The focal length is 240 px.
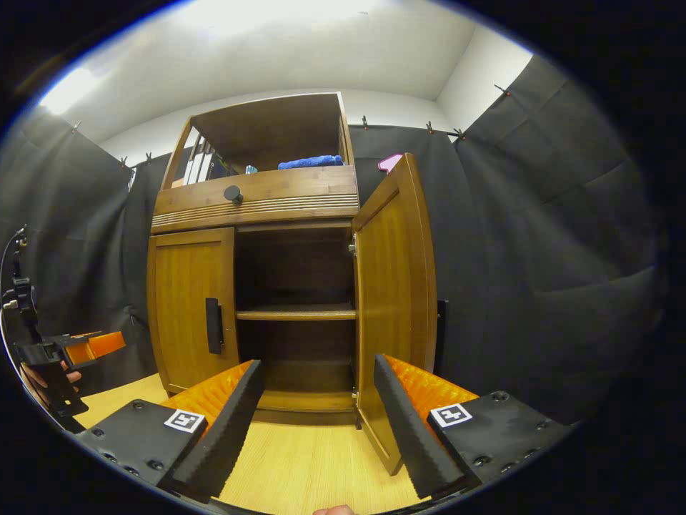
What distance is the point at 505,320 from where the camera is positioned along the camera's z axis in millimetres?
832

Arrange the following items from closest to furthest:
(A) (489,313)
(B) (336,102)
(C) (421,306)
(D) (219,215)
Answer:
1. (C) (421,306)
2. (D) (219,215)
3. (B) (336,102)
4. (A) (489,313)

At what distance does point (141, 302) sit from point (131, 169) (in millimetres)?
1105

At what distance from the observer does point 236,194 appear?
1.566ft

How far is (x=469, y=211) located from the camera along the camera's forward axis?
1.03 m

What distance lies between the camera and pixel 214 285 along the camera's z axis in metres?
0.47

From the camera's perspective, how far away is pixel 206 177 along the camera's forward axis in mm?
609

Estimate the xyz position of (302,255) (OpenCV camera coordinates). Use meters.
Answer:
(-0.151, -0.008, 0.853)

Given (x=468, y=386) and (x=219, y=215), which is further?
(x=468, y=386)

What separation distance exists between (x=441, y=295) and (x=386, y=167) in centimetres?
72.8

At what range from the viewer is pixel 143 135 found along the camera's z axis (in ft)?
5.09

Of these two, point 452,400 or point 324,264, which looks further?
point 324,264

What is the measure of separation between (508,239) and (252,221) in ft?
3.51

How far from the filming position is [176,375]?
42.3 centimetres

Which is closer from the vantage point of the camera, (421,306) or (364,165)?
(421,306)

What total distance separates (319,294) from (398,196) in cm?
62.6

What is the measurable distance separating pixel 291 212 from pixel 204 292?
0.30m

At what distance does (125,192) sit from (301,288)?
1393mm

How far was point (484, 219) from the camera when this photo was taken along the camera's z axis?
1001mm

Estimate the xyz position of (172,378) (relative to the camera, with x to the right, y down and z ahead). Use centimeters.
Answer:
(-46.0, 38.4, 42.0)

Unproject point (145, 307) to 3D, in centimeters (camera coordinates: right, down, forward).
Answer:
(-103.6, 30.3, 85.4)

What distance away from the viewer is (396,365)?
0.435ft

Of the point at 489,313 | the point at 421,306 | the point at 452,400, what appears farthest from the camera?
the point at 489,313
